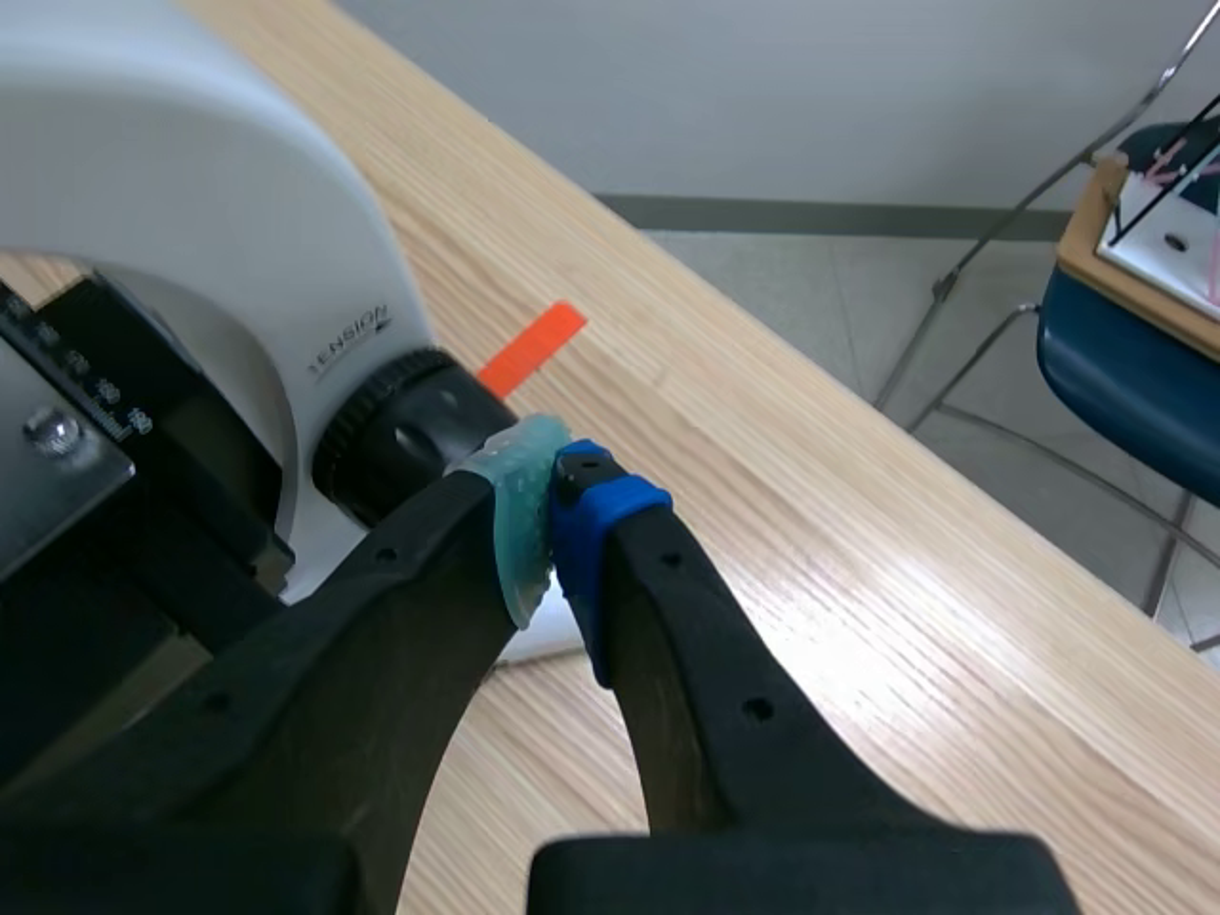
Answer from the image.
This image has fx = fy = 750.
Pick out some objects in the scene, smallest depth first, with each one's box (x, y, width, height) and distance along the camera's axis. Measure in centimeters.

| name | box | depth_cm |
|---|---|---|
| white electronic device | [0, 0, 433, 602] | 11.6 |
| white microscope | [0, 0, 517, 761] | 16.1 |
| wooden board | [191, 0, 1029, 915] | 34.7 |
| orange tape strip | [477, 301, 110, 97] | 39.6 |
| blue chair | [907, 269, 313, 347] | 80.8 |
| wooden board | [1056, 160, 164, 198] | 85.8 |

